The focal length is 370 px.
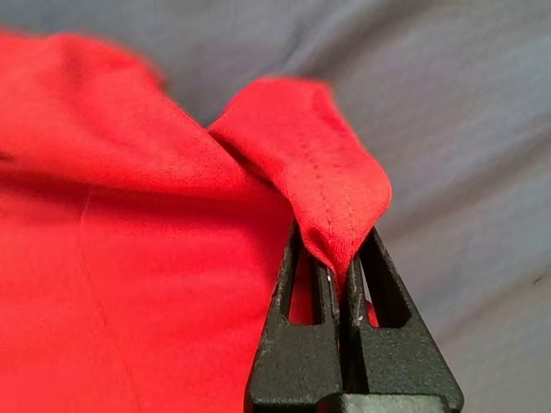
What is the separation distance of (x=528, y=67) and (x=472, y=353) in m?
0.144

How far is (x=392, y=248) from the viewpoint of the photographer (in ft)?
0.597

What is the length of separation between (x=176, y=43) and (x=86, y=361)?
149 mm

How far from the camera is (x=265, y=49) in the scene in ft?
0.573

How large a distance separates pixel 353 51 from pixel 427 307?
0.432ft

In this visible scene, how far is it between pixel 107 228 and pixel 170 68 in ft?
0.258

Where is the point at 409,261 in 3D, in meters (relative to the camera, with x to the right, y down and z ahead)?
(0.068, 0.028, 0.182)

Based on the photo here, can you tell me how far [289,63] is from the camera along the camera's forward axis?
17.4cm

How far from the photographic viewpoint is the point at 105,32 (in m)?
0.174

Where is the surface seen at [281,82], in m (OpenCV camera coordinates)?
(0.003, -0.057, 0.171)

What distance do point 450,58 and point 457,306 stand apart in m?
0.123

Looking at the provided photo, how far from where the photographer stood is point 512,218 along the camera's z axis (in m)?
0.178

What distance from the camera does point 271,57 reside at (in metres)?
0.175

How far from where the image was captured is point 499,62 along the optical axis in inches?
6.62

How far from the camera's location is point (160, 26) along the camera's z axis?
0.174 meters

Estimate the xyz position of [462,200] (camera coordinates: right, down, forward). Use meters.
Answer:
(0.093, -0.003, 0.178)

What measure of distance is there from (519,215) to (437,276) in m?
0.051

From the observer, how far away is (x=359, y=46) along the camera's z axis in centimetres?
17.3
